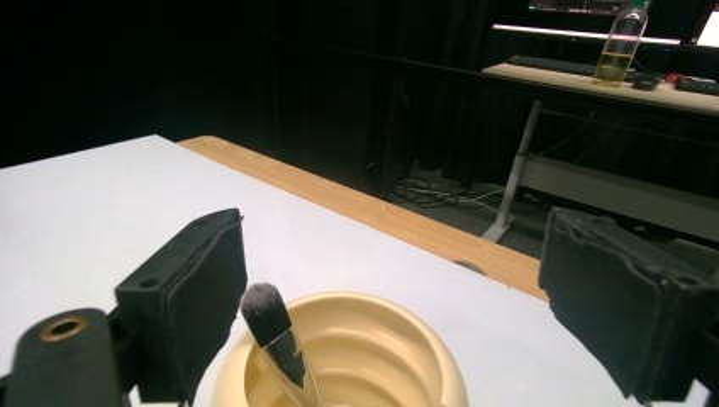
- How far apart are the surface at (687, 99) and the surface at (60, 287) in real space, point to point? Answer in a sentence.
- The distance of the surface at (687, 99) from the surface at (60, 287) is about 1.340 m.
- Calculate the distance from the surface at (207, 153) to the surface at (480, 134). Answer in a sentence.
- The Euclidean distance from the surface at (207, 153) to the surface at (480, 134) measures 1.646 m.
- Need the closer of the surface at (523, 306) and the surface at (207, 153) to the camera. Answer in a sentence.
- Between the surface at (523, 306) and the surface at (207, 153), the one that comes first in depth is the surface at (523, 306).
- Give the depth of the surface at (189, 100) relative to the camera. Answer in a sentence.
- The surface at (189, 100) lies at roughly 1.289 m from the camera.
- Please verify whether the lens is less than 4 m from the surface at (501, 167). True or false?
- true
